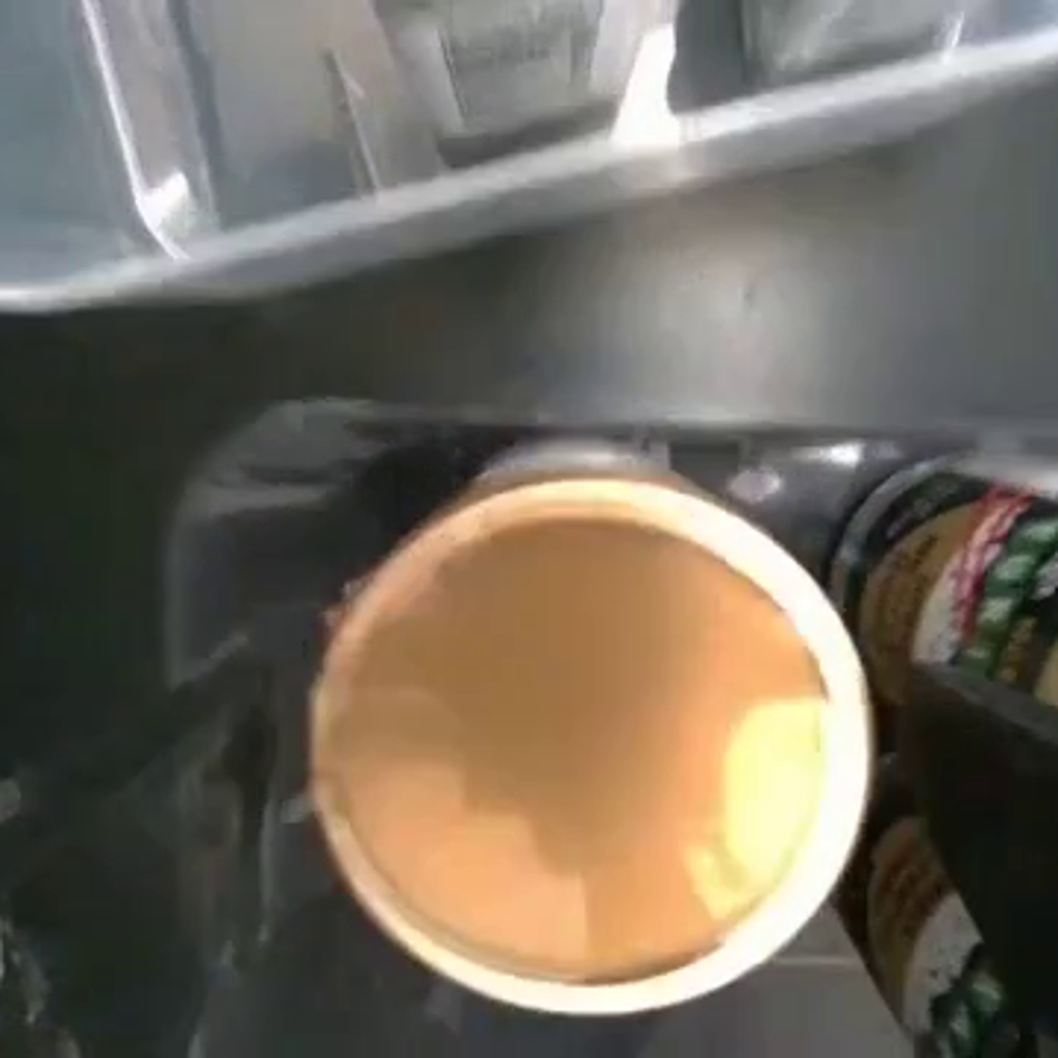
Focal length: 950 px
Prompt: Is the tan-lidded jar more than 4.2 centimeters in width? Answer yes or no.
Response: yes

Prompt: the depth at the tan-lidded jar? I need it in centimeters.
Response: 9.5 centimeters

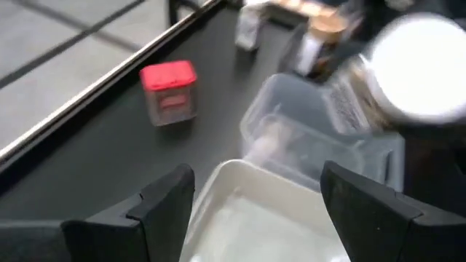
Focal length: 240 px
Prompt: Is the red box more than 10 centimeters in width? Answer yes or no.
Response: no

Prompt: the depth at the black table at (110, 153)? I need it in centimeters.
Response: 33.3 centimeters

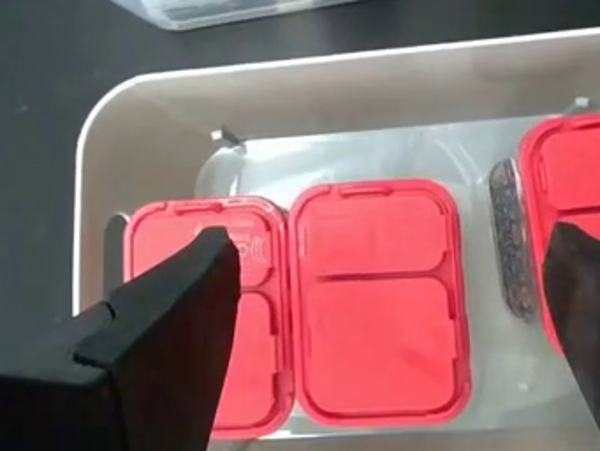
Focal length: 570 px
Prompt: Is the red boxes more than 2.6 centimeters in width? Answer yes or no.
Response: yes

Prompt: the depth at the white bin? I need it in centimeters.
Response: 17.8 centimeters

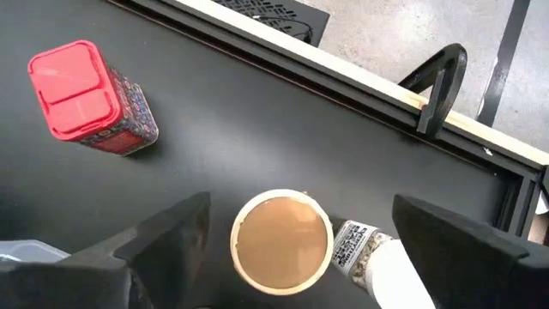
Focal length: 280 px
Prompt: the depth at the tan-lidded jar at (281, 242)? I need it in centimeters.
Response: 15.5 centimeters

